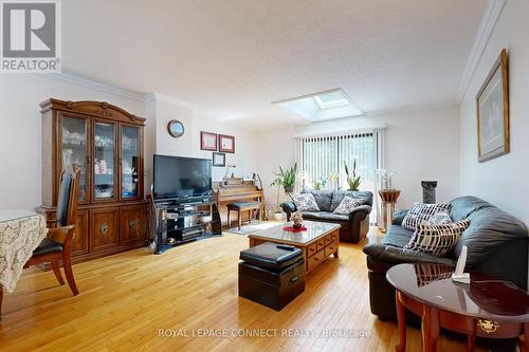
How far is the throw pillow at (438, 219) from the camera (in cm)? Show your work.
Opposite edges: (427, 223), (451, 219)
Actual size: about 26.3 cm
Size in pixels = sqrt((451 - 427)^2 + (223 - 219)^2) = 24 px
Focal length: about 240 px
Distance from the camera = focal length * actual size / size in pixels = 240 * 26.3 / 24 = 263.0 cm
